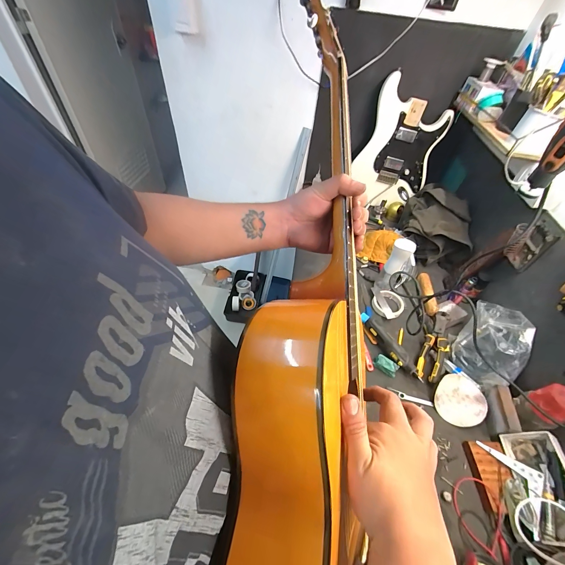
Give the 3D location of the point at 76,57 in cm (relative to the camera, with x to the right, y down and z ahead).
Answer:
(-93.0, -101.7, 120.7)

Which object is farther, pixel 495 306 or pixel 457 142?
pixel 457 142

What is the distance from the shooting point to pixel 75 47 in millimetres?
1199

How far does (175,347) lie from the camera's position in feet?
0.768

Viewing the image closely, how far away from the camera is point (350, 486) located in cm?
24.7

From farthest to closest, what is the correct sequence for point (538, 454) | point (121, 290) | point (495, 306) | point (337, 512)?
point (495, 306) → point (538, 454) → point (337, 512) → point (121, 290)

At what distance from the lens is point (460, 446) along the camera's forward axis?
60.3 cm

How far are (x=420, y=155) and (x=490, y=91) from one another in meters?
0.252

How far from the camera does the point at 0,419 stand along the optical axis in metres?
0.122

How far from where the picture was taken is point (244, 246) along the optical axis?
0.399 metres

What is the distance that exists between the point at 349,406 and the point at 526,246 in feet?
2.373

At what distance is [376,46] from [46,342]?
1161 mm

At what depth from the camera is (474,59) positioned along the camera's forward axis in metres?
0.921

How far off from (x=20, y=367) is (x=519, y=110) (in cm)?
104.5

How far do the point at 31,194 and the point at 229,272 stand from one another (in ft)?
5.445

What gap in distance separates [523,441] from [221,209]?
79.8cm

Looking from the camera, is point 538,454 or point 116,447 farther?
point 538,454

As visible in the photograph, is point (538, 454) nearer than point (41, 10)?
Yes

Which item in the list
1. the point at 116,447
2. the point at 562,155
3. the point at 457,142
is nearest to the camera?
the point at 116,447

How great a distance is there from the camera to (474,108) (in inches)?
33.39

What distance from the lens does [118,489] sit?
0.158 m

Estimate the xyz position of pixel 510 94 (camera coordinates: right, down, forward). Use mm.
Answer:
(660, -544, 773)

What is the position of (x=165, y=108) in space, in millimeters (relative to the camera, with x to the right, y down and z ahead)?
(-916, -1365, 2102)
